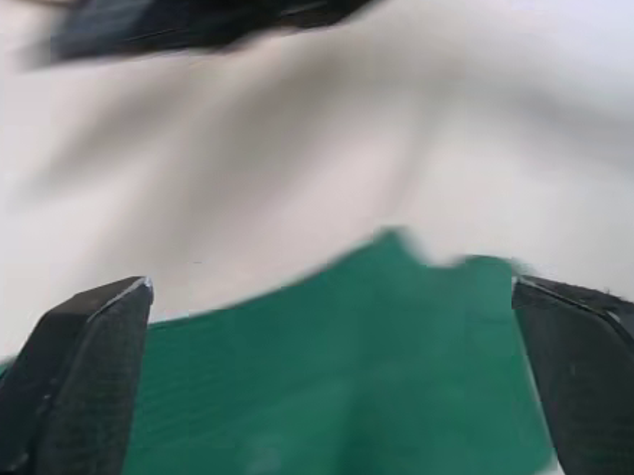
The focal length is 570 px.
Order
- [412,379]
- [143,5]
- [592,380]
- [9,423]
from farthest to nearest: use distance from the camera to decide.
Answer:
1. [412,379]
2. [143,5]
3. [592,380]
4. [9,423]

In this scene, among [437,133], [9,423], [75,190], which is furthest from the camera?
[437,133]

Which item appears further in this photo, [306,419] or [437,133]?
[437,133]

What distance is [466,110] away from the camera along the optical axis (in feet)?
0.994

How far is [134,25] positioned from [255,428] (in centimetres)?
10.7

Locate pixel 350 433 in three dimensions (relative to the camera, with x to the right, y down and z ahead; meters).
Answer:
(0.009, 0.054, 0.157)

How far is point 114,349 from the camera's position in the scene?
0.262 ft

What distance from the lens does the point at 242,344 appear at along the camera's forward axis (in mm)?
171

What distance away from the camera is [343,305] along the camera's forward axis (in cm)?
18.8

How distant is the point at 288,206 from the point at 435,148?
87 millimetres

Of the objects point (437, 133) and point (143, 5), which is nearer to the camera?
point (143, 5)

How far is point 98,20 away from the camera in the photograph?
0.425ft

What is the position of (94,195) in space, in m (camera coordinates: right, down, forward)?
(-0.085, -0.016, 0.213)

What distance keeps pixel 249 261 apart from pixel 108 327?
12.2cm

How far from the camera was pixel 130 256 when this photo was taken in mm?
194

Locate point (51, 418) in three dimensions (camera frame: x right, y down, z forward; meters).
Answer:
(-0.028, 0.019, 0.059)

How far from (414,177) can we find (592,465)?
183 millimetres

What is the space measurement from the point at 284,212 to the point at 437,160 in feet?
0.278

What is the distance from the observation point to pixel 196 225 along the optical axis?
0.210m

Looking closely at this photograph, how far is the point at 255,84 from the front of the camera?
286 millimetres

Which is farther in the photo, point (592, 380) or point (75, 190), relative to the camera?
point (75, 190)

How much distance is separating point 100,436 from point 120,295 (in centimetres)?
2.2

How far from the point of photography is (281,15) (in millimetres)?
170
